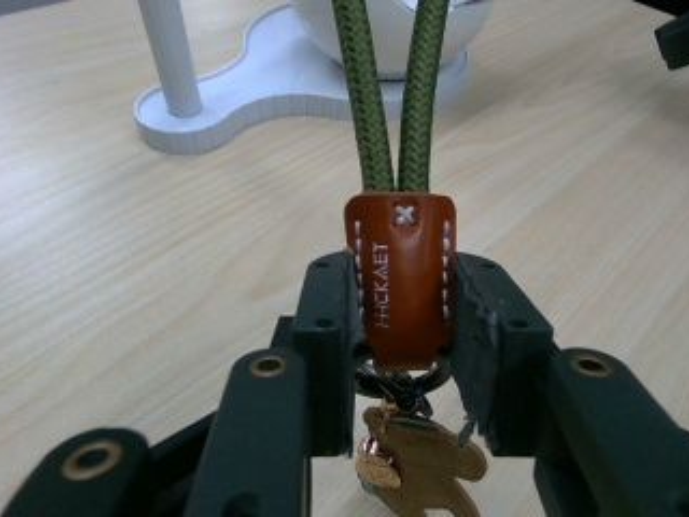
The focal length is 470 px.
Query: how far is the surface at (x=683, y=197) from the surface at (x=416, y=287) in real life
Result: About 0.258 metres.
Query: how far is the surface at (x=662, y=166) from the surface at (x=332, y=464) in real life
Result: About 0.277 metres.
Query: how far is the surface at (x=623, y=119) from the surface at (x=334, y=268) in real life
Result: About 0.319 metres.
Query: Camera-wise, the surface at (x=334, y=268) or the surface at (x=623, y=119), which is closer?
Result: The surface at (x=334, y=268).
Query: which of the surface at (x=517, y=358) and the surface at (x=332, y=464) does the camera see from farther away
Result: The surface at (x=332, y=464).
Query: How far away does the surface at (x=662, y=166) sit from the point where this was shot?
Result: About 0.291 metres.
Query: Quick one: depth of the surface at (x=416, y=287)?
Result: About 0.103 metres.
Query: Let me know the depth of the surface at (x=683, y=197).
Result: About 0.273 metres.
